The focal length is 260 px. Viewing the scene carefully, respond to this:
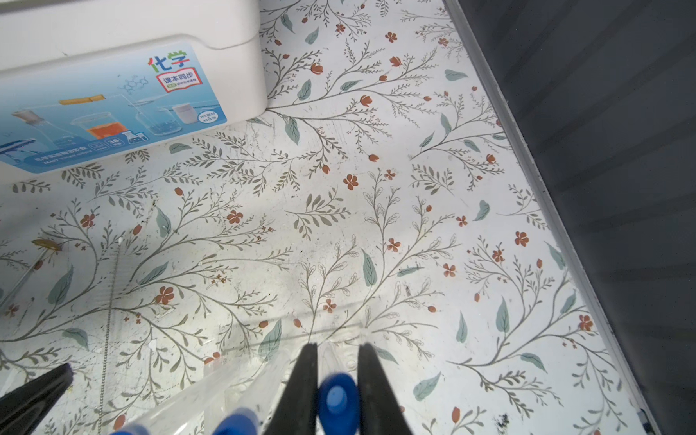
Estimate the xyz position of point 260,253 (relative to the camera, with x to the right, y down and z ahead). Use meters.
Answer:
(-0.087, 0.033, 0.260)

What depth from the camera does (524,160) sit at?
38.6 cm

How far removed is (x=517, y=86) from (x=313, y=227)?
0.36 meters

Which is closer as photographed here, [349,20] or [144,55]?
[144,55]

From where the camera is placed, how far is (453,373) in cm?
25.3

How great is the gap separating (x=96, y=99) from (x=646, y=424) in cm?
57.6

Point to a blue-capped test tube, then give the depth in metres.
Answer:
(338,403), 0.072 metres

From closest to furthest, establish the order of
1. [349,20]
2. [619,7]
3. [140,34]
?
[140,34] → [619,7] → [349,20]

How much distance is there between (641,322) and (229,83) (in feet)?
1.62

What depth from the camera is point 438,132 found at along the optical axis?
1.061 ft

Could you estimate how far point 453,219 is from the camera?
295 millimetres

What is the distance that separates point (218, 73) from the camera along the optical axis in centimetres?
21.6

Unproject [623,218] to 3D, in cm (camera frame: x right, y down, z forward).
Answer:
(30.3, 0.1, 30.0)

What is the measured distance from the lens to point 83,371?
0.22 m

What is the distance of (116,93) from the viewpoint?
19.4 centimetres

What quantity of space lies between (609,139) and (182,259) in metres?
0.46

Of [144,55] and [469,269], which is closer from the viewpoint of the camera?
[144,55]

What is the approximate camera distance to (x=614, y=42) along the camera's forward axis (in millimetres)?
272
